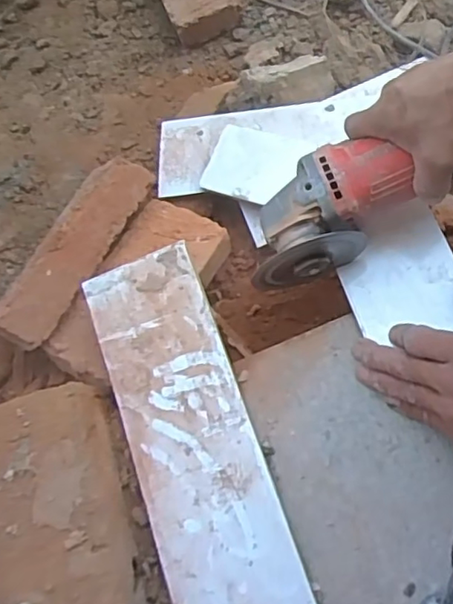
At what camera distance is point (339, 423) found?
480 mm

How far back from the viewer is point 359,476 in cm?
47.0

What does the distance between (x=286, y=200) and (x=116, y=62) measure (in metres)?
0.407

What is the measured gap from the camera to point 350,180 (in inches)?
16.99

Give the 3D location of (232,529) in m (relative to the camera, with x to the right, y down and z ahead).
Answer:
(0.008, 0.155, 0.470)

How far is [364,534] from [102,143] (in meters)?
0.488

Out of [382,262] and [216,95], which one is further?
[216,95]

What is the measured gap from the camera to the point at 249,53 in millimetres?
685

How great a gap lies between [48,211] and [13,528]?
1.080 ft

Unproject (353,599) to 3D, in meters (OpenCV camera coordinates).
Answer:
(0.090, 0.198, 0.454)

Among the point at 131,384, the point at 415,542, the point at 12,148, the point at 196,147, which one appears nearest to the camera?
the point at 415,542

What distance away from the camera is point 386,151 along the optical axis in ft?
1.395

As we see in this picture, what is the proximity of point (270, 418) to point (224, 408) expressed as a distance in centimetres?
3.7

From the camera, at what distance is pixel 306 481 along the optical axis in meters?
0.477

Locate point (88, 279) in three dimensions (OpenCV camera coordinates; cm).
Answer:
(-11.8, -2.3, 54.2)

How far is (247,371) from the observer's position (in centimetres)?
50.1

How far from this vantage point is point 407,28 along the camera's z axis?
662 millimetres

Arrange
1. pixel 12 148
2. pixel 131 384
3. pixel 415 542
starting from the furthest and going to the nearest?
pixel 12 148 > pixel 131 384 > pixel 415 542

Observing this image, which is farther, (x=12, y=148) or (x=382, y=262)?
(x=12, y=148)

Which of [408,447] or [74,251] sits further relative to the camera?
[74,251]

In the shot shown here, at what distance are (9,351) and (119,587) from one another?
10.08 inches

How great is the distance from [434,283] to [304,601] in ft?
0.797

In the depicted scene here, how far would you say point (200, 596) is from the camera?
46.3 cm
